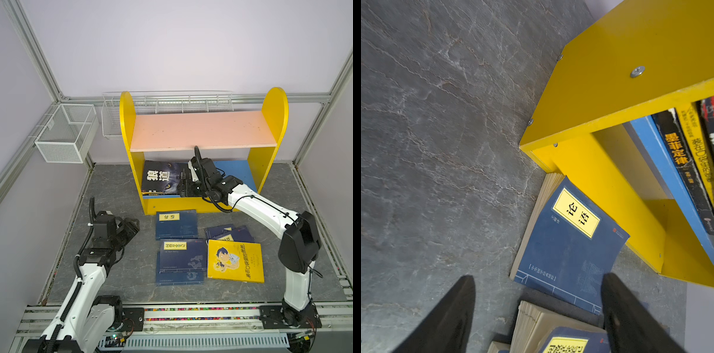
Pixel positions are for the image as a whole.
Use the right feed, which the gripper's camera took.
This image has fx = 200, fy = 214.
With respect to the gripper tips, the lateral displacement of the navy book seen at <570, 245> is 5.0 cm right.
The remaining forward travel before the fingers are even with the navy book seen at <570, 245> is 13.9 cm.
